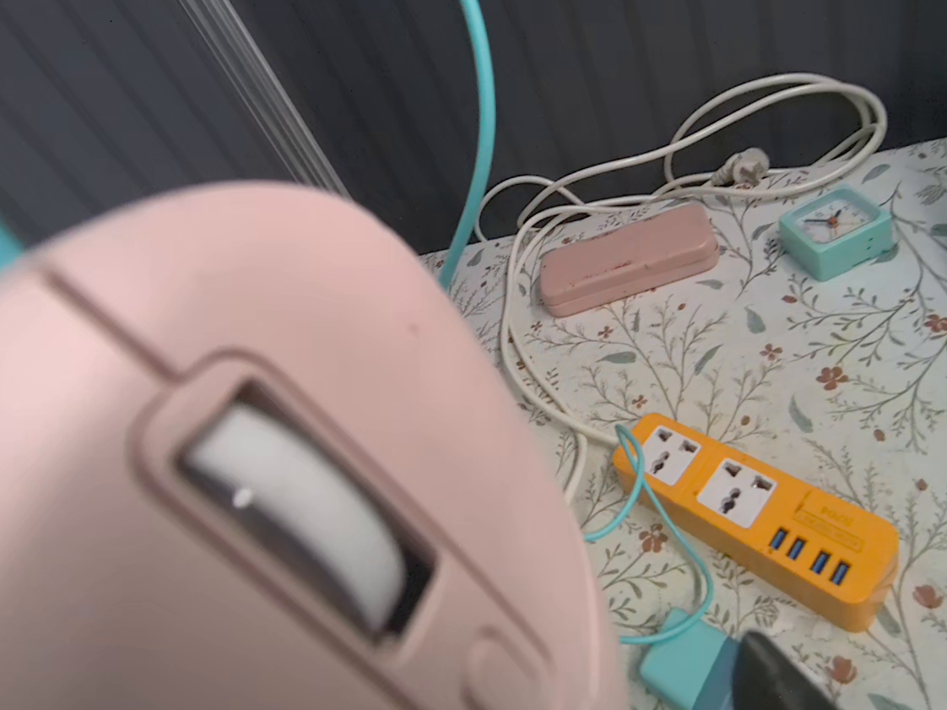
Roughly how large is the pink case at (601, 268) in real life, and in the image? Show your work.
True span ≈ 16.2 cm
Edge pixels: (540, 289), (712, 232)
Span in pixels = √((712 − 540)² + (289 − 232)²) = 181 px
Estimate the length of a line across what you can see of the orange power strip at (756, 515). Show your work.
True span ≈ 5.3 cm
Edge pixels: (735, 560), (779, 471)
Span in pixels = √((779 − 735)² + (560 − 471)²) = 99 px
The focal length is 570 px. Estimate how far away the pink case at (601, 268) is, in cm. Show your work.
Depth = focal length × true span ÷ span in pixels = 570 × 16.2 ÷ 181 = 51.0 cm
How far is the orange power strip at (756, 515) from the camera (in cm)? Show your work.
Depth = focal length × true span ÷ span in pixels = 570 × 5.3 ÷ 99 = 30.5 cm
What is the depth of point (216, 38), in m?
0.677
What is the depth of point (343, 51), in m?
0.666
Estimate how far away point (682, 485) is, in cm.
34.9
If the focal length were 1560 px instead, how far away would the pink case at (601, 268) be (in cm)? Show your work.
Depth = focal length × true span ÷ span in pixels = 1560 × 16.2 ÷ 181 = 139.6 cm
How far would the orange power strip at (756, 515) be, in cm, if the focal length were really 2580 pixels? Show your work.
Depth = focal length × true span ÷ span in pixels = 2580 × 5.3 ÷ 99 = 138.1 cm
